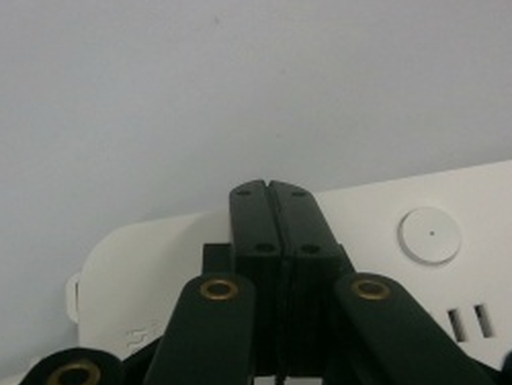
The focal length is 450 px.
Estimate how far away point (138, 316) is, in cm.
10.8
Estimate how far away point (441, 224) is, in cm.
11.0
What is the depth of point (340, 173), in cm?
15.1
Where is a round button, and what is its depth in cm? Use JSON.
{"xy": [429, 238], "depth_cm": 10.9}
